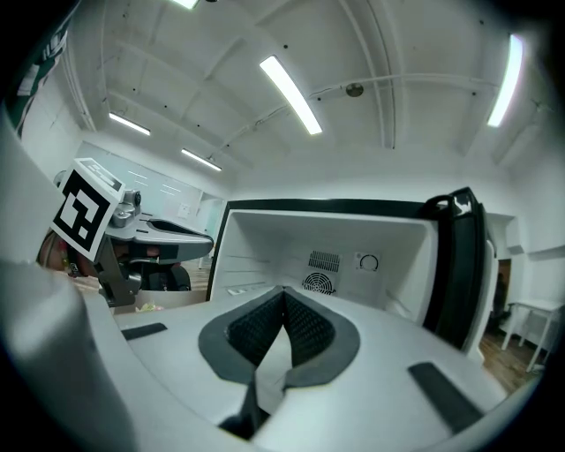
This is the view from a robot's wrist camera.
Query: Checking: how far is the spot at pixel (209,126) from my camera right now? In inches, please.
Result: around 108.4 in
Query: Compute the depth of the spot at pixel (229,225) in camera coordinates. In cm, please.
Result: around 30.2 cm
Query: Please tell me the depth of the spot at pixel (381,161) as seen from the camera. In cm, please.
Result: around 213.2 cm
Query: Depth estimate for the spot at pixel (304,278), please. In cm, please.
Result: around 37.2 cm
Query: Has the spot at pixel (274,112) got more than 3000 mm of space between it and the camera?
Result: no
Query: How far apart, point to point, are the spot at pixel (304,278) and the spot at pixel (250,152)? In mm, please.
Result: around 4173 mm
